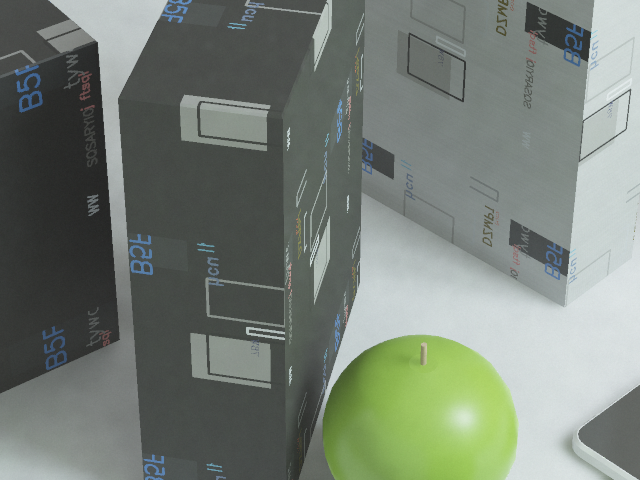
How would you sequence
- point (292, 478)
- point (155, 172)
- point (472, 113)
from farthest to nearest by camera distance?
point (472, 113) → point (292, 478) → point (155, 172)

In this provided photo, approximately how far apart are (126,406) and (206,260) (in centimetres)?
15.6

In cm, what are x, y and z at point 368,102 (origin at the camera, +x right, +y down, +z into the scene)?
(2.4, -6.8, 104.4)

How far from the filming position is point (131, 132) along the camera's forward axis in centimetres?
79.1

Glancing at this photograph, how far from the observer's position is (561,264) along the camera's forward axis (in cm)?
99.7

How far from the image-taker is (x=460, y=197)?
1.03 m

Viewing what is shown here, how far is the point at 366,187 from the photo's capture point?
1077 mm

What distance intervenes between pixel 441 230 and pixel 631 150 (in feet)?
0.36

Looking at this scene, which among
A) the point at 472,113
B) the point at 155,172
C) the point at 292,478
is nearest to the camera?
the point at 155,172

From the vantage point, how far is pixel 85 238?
94.3 cm

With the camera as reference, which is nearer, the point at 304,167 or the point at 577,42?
the point at 304,167

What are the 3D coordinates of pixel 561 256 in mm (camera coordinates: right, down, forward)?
(114, 8, 994)

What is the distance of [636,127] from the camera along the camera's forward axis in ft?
3.23

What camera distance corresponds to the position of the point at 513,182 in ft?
3.26

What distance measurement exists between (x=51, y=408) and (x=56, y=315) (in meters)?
0.04

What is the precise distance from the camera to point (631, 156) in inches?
39.06

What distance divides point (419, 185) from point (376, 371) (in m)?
0.20

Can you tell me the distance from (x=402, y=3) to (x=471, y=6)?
4.5cm

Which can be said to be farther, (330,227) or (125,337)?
(125,337)

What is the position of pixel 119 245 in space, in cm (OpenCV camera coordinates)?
(-9.9, 0.3, 104.8)

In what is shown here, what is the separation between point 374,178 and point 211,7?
0.838 ft

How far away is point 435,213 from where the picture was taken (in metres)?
1.05
